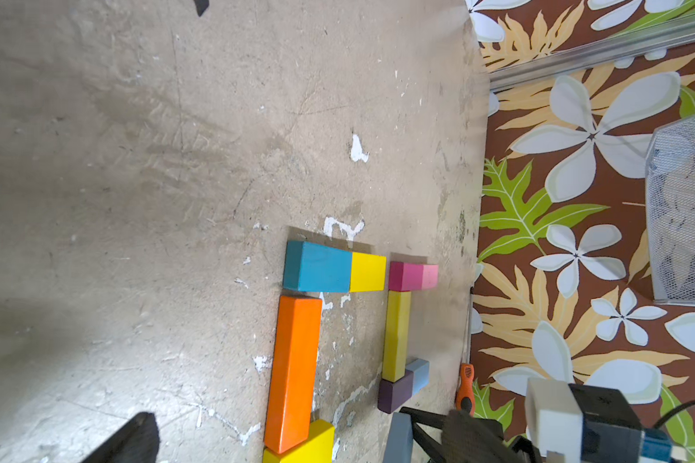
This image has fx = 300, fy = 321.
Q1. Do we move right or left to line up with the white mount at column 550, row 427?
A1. right

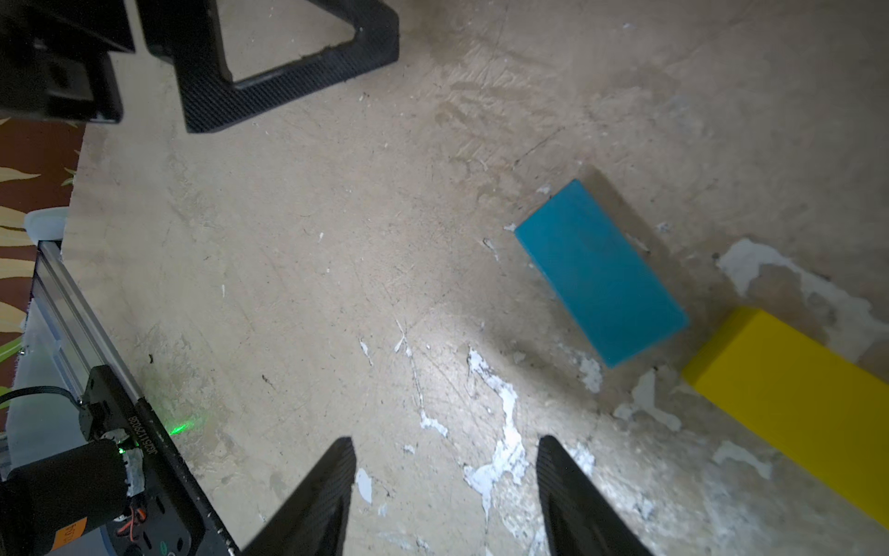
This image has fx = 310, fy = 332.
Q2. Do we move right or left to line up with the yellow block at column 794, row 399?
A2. right

